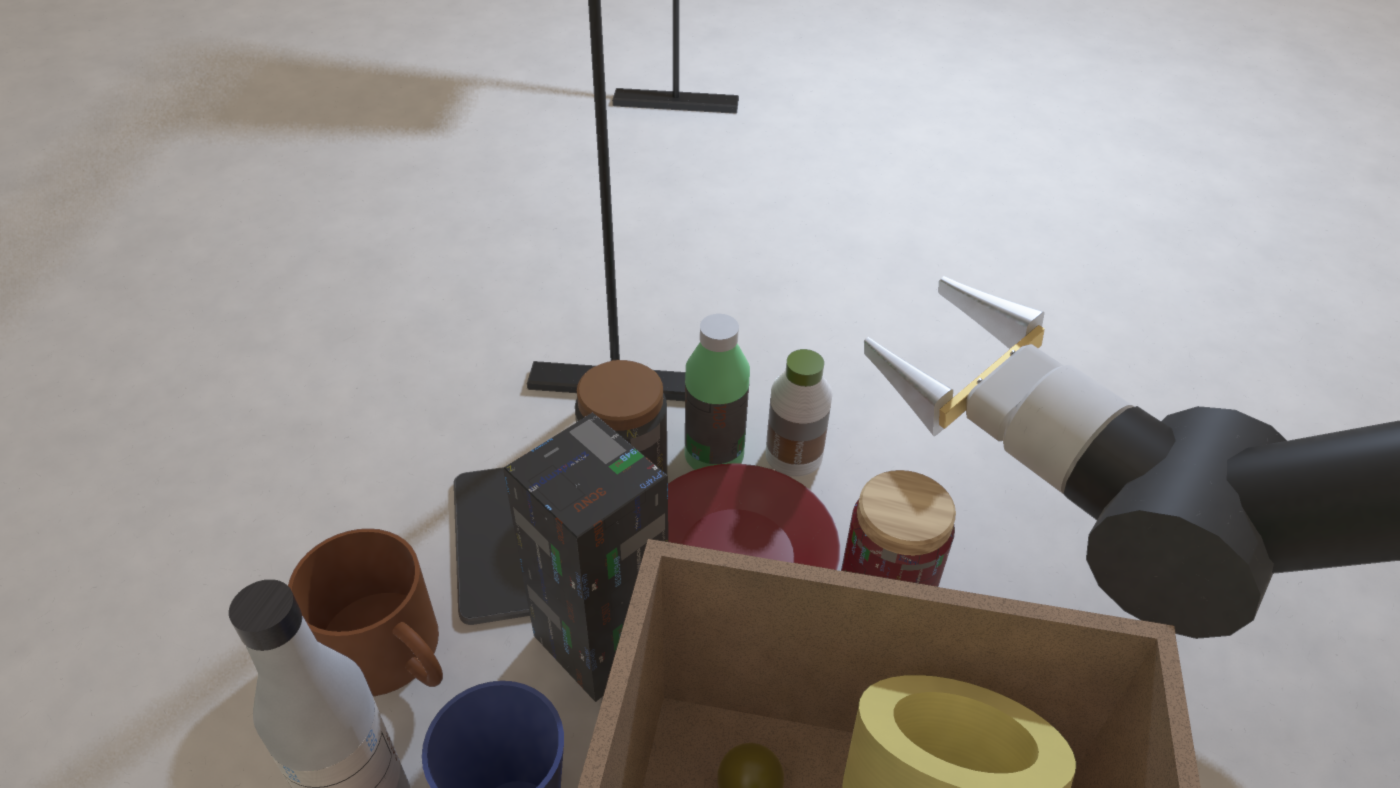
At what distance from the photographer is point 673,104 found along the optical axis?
1.28 metres

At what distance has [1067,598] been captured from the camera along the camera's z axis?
2.546 feet

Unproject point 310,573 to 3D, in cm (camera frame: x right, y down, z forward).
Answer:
(-27.1, 12.5, 70.4)

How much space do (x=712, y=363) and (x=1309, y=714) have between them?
1.614 ft

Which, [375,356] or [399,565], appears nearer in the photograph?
[399,565]

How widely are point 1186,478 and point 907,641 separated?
0.621 ft

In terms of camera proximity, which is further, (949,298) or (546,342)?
(546,342)

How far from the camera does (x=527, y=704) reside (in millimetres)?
606

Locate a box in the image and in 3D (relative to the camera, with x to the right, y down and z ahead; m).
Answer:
[584, 541], at (-0.067, 0.085, 0.582)

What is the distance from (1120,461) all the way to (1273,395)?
1.372ft

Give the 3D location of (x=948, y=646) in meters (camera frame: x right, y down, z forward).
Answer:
(0.147, 0.150, 0.599)

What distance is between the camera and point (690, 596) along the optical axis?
614 mm

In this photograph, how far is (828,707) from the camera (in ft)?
2.21

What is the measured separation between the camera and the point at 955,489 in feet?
2.79

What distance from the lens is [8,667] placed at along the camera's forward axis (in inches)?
28.33

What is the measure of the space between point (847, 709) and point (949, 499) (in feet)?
0.51

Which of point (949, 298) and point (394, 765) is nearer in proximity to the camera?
point (394, 765)

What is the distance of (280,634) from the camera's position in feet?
1.61

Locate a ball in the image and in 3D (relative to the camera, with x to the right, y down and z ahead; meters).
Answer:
[750,768], at (0.031, 0.233, 0.629)
